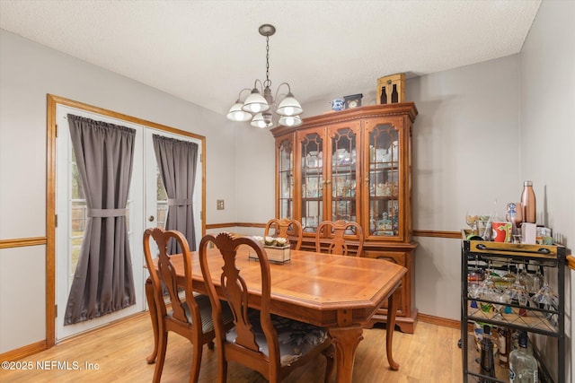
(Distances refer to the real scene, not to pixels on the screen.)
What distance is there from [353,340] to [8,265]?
2.58 m

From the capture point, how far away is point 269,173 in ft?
13.3

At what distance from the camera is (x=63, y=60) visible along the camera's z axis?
97.9 inches

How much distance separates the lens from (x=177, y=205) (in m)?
3.40

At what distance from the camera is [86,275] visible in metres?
2.57

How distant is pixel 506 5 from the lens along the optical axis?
191 centimetres

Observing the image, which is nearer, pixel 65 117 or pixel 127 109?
pixel 65 117

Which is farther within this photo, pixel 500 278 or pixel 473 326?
pixel 473 326

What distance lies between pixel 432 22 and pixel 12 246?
3.57 m

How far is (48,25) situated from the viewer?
2.12 m

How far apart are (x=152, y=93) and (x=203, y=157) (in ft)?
3.16

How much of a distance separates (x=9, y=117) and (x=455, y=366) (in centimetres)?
382

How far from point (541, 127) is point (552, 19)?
2.15ft

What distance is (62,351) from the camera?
7.58ft

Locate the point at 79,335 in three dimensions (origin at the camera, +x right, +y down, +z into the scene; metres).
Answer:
(-1.85, 1.28, 2.55)

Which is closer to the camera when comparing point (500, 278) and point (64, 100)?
point (500, 278)

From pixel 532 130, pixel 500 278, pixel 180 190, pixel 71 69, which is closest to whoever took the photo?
pixel 500 278

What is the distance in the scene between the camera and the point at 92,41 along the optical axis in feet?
7.63

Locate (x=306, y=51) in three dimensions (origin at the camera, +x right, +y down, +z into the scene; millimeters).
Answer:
(168, -1218, 2484)

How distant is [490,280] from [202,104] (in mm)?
3522

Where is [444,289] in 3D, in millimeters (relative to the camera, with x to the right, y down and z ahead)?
(1543, 964, 2814)

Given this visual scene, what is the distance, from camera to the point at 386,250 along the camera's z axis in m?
2.72

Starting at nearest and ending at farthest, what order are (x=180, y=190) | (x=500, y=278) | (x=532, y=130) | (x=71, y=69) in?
(x=500, y=278) → (x=532, y=130) → (x=71, y=69) → (x=180, y=190)
